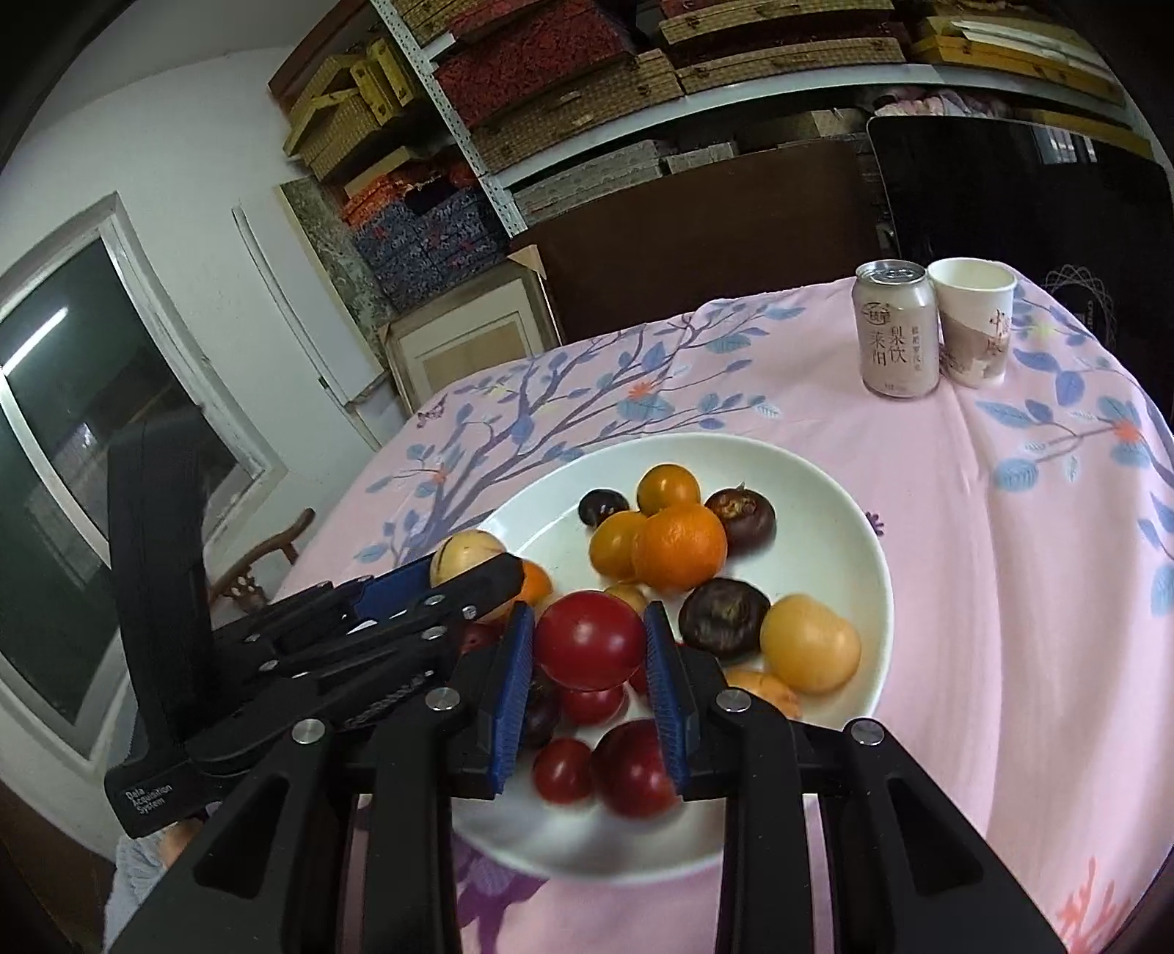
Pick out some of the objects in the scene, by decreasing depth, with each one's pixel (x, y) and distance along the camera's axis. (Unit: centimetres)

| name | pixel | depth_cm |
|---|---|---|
| patterned storage box | [414, 257] | 125.4 |
| patterned storage box | [637, 163] | 86.4 |
| dark brown water chestnut | [748, 519] | 22.6 |
| beverage can | [894, 303] | 22.4 |
| white plate | [824, 547] | 20.2 |
| dark brown water chestnut | [723, 618] | 18.9 |
| yellow fruit | [766, 686] | 15.0 |
| yellow fruit | [810, 648] | 14.8 |

